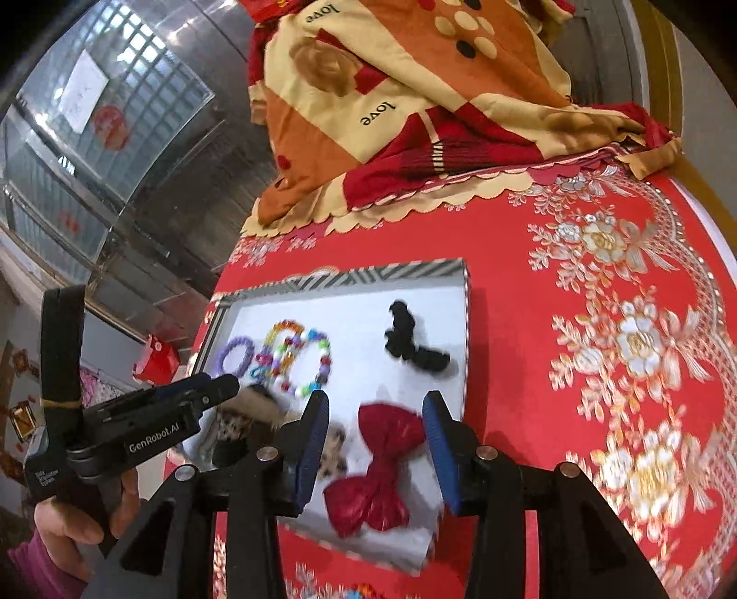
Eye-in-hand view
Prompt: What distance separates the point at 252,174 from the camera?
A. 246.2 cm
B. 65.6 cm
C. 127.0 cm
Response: B

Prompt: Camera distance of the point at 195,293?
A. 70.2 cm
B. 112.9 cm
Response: B

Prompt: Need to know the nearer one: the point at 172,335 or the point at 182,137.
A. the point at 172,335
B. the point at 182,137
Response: B

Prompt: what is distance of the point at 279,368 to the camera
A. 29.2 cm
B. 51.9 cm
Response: A

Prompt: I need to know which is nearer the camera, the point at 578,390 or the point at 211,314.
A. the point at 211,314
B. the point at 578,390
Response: B

